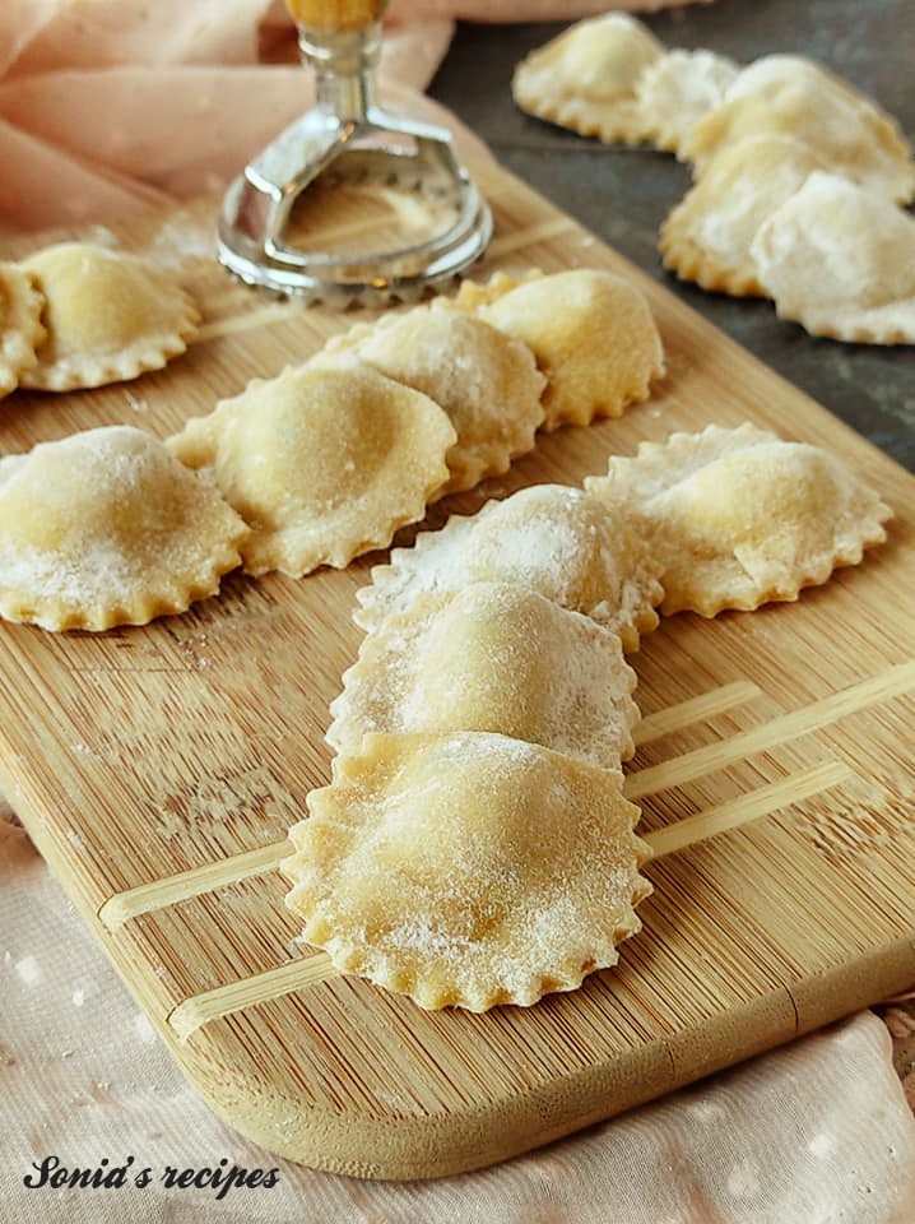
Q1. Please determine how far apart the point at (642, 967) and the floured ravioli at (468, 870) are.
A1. 0.036 meters

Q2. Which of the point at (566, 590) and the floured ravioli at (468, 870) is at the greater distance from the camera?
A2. The point at (566, 590)

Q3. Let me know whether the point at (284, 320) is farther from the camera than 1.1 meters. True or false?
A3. False

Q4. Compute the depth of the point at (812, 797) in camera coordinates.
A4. 0.491 meters

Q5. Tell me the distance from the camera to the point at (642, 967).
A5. 0.459 meters

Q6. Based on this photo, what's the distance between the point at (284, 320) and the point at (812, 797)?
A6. 0.213 meters

